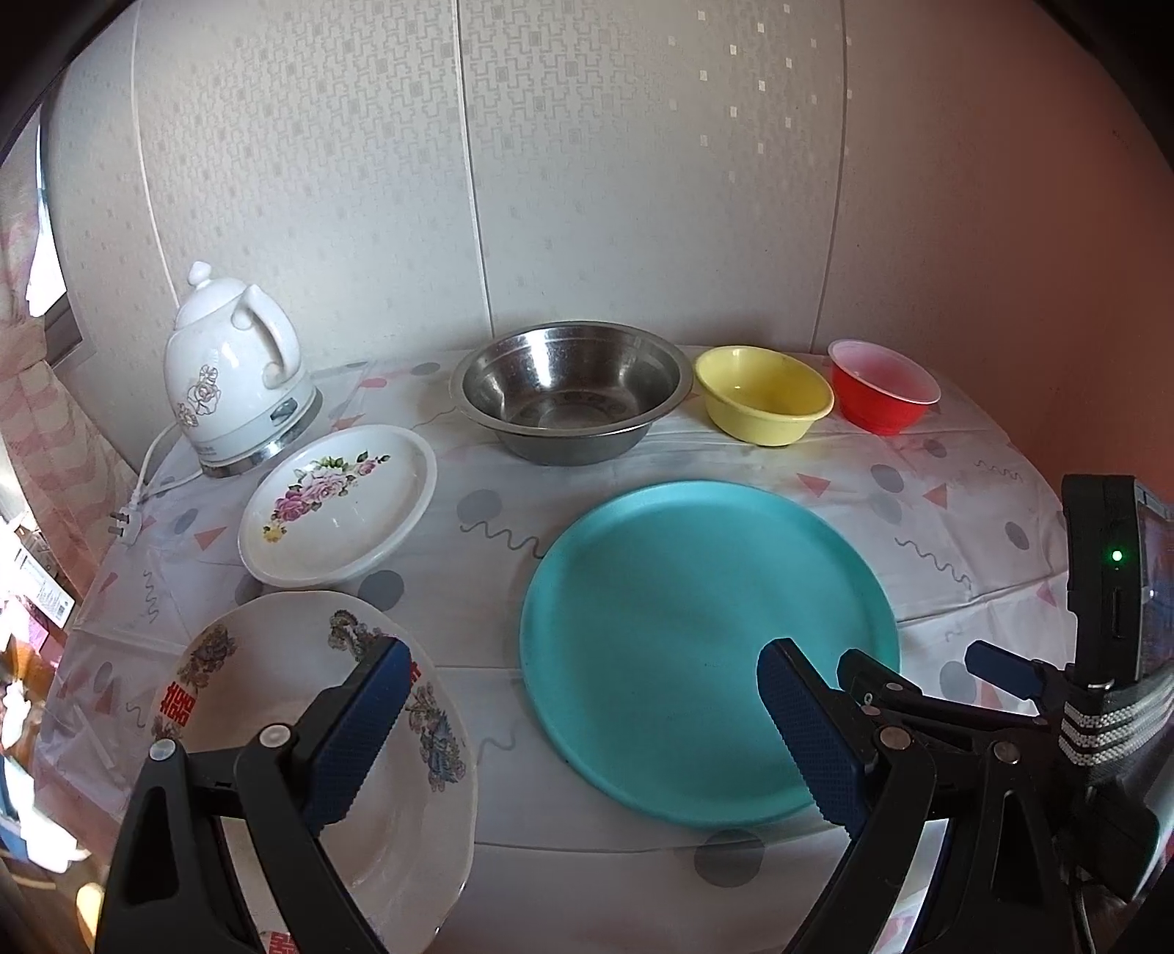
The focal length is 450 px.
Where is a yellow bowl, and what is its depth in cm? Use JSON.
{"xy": [764, 395], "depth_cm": 36.9}
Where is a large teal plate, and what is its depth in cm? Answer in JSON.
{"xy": [654, 607], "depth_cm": 23.4}
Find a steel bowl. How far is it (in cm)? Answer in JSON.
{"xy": [572, 392], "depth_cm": 38.7}
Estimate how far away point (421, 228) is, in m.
0.363
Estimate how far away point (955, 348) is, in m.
0.489
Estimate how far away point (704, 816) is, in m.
0.151
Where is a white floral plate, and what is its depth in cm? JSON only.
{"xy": [401, 849], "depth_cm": 14.3}
